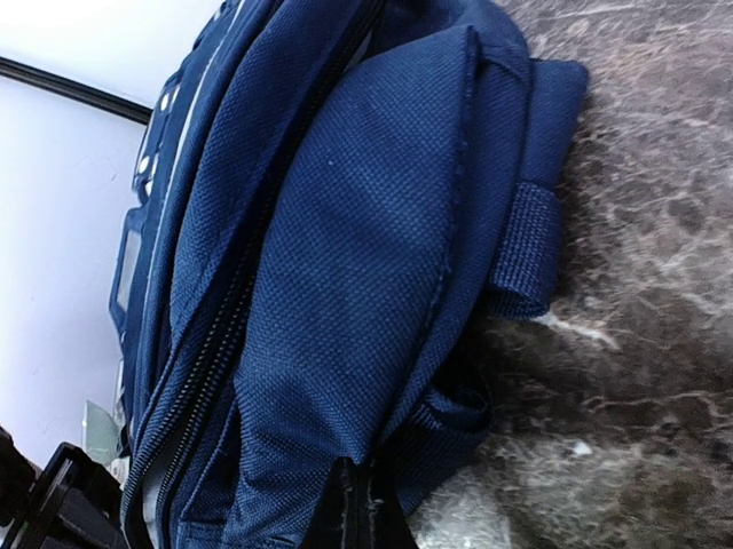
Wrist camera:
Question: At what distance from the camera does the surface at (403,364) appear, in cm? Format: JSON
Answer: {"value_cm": 7.8}

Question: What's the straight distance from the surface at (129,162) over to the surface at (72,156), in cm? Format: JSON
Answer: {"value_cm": 12.9}

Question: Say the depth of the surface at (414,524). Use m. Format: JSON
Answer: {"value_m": 0.108}

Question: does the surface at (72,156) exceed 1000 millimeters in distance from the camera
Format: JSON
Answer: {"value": false}

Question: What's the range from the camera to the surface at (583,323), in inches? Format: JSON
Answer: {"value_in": 3.4}

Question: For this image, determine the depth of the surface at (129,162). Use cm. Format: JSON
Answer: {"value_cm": 71.5}

